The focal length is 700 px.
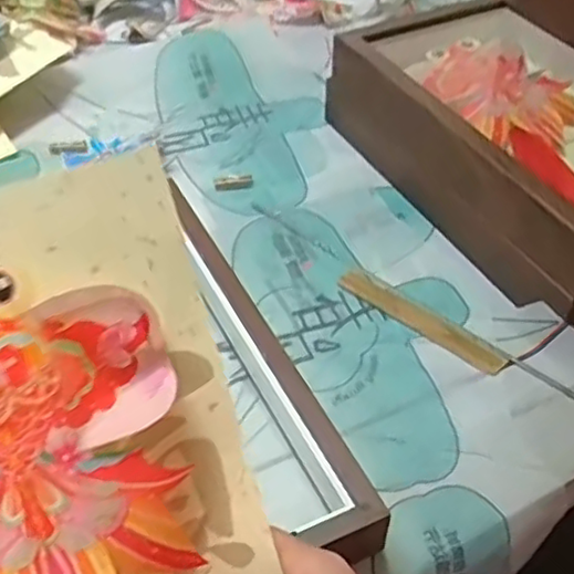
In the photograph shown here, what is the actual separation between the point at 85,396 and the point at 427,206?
0.42 m

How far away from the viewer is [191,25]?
36.02 inches

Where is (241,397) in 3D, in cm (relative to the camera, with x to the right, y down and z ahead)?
(-3.2, 7.8, 48.7)

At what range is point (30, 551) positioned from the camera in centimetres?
26.7

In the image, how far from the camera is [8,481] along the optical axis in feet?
0.87

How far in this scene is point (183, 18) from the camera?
93.3 centimetres

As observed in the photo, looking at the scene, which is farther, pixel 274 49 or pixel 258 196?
pixel 274 49

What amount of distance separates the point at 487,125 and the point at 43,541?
0.51 m

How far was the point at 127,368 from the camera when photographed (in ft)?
0.95

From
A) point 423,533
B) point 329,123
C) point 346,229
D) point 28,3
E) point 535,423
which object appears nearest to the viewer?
point 423,533

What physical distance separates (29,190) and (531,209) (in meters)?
0.35

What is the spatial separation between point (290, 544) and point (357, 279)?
1.023ft

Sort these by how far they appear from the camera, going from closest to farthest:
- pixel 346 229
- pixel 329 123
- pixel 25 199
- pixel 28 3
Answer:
pixel 25 199 < pixel 346 229 < pixel 329 123 < pixel 28 3

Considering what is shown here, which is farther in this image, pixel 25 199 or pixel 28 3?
pixel 28 3

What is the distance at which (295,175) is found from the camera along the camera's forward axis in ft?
2.27

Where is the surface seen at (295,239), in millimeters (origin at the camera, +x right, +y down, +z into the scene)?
(8, -38, 619)

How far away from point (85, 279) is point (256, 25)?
0.70 metres

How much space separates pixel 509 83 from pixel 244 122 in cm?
26.0

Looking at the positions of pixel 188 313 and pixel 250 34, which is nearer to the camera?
pixel 188 313

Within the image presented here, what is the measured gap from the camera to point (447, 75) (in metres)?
0.67

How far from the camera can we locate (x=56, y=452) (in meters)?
0.27

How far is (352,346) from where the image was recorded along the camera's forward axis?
524mm

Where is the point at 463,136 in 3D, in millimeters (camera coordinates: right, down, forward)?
(135, -111, 562)
